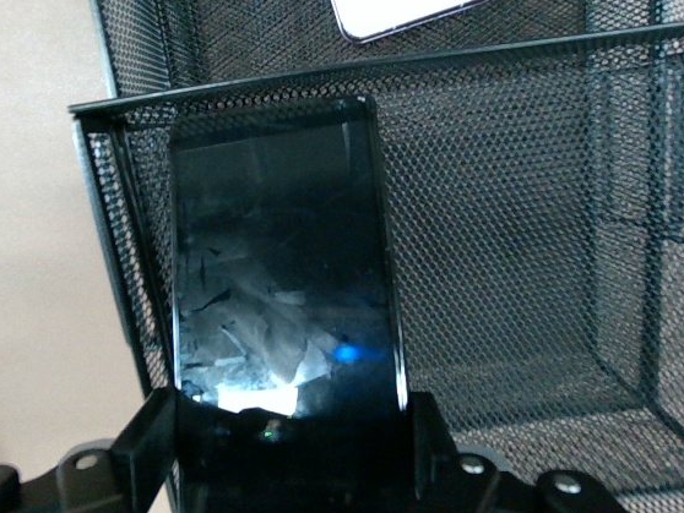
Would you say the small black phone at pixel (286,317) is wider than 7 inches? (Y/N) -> N
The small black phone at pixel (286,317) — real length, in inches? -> 3.9 inches
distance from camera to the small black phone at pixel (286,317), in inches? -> 5.9 inches
